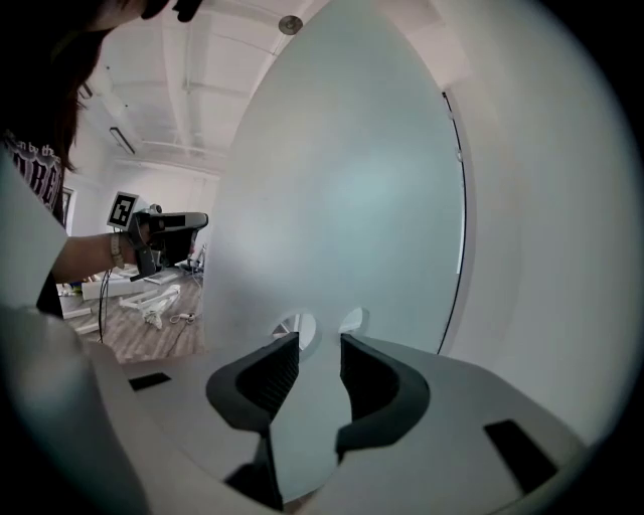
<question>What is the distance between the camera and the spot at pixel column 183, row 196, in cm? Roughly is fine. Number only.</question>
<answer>343</answer>
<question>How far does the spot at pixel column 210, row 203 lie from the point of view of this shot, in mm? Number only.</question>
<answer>3610</answer>
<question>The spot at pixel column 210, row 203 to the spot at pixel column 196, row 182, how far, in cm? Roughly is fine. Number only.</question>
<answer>91</answer>
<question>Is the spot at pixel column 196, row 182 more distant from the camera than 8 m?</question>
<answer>No</answer>
